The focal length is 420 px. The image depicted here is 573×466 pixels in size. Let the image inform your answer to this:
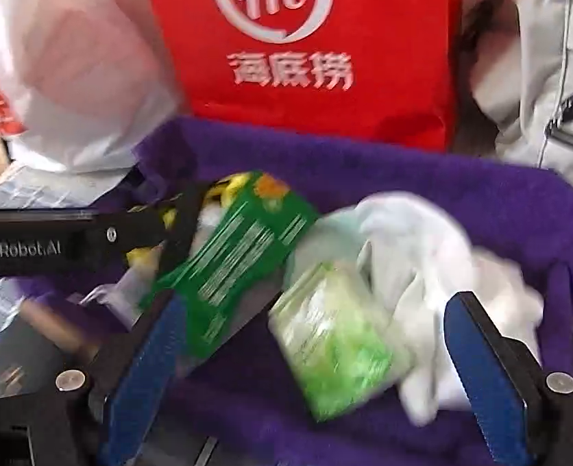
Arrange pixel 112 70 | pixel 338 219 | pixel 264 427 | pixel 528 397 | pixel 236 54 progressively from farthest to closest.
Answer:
pixel 112 70 → pixel 236 54 → pixel 338 219 → pixel 264 427 → pixel 528 397

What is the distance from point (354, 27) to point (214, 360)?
0.225 meters

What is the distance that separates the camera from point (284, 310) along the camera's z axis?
23.4cm

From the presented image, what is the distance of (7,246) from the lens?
0.115m

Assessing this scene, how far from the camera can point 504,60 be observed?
0.822ft

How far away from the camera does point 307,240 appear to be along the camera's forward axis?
27.6cm

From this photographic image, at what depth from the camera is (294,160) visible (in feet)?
1.072

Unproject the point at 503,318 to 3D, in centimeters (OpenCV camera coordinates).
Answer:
(8.8, 3.7, 15.6)

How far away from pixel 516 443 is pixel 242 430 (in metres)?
0.152

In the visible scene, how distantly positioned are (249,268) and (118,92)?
0.205m

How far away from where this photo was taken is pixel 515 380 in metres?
0.073

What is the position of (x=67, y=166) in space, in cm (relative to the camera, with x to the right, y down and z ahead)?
(-21.9, -6.1, 37.8)

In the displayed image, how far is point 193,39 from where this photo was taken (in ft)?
0.984

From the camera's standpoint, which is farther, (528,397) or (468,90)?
(468,90)

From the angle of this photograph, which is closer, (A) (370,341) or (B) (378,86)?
(A) (370,341)

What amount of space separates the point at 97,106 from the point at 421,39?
27.0cm

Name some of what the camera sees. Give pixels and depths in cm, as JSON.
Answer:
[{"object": "green snack packet", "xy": [239, 261], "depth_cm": 26.9}, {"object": "purple towel", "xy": [479, 186], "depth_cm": 27.0}, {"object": "pale green tissue pack", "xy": [342, 336], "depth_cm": 20.6}, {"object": "white glove", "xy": [431, 261], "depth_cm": 20.3}, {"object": "white plastic bag", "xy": [54, 14], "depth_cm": 27.3}]

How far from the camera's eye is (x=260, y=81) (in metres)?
0.306
